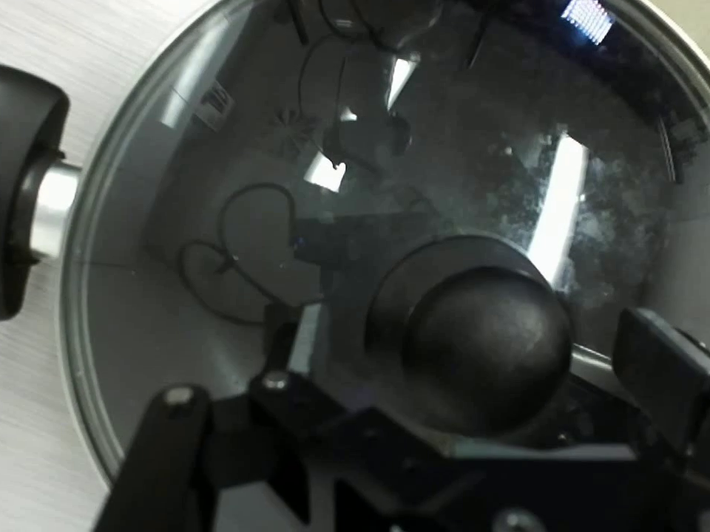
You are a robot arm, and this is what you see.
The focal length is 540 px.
Prompt: The spot at pixel (80, 123) — depth (inches)?
Response: 10.5 inches

Prompt: The black knob at (487, 350) or the spot at pixel (21, 383): which one is nearer the camera?
Response: the black knob at (487, 350)

Prompt: Please determine how far apart the black knob at (487, 350) and the spot at pixel (79, 411) are. Answer in inches.
Response: 5.4 inches

